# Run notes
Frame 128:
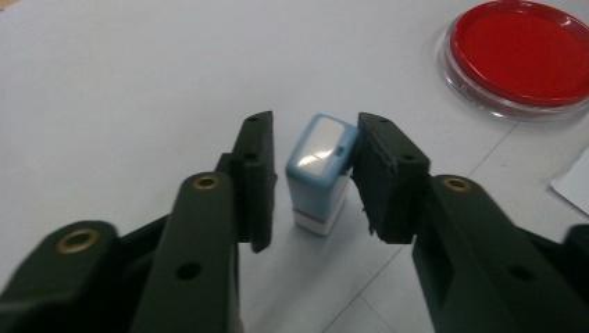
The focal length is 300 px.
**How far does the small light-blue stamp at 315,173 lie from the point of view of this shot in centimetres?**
8.2 centimeters

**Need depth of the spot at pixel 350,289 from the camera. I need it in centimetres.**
12.0 centimeters

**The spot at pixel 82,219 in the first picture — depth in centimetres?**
13.7 centimeters

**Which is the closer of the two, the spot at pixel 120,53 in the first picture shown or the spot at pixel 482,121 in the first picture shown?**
the spot at pixel 482,121 in the first picture shown

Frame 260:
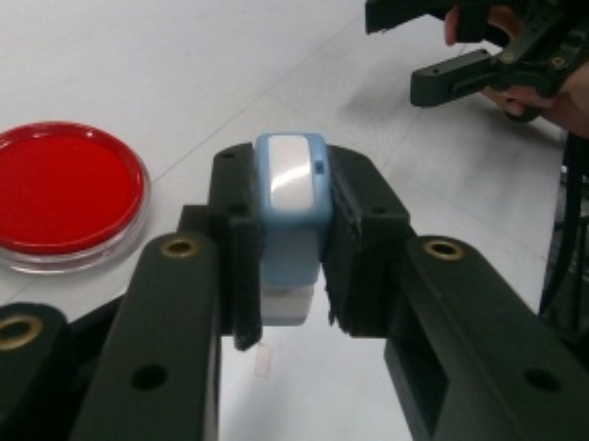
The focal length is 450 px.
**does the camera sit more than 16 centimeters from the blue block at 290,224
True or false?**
false

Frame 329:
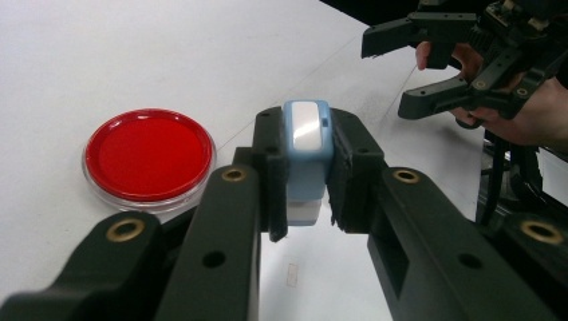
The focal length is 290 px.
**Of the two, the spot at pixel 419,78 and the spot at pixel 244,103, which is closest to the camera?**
the spot at pixel 244,103

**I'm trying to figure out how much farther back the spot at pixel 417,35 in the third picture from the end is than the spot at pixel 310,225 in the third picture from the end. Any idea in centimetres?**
6.6 centimeters

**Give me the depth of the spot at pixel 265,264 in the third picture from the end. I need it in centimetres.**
12.6 centimeters

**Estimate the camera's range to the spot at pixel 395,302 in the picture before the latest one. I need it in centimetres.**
8.7 centimeters

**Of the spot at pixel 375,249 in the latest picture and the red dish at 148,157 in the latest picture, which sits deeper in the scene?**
the red dish at 148,157 in the latest picture

